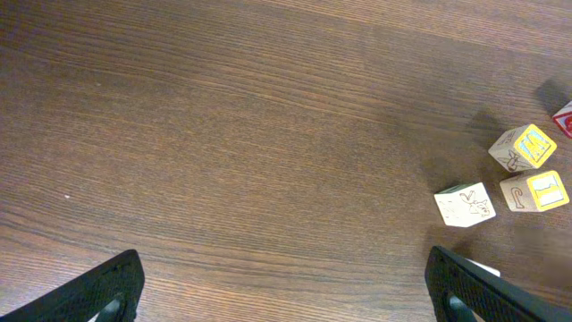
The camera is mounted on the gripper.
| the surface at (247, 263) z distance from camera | 25.7 centimetres |
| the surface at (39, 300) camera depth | 6.3 centimetres |
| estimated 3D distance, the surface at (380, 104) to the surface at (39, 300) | 28.1 centimetres |
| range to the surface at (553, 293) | 26.4 centimetres |
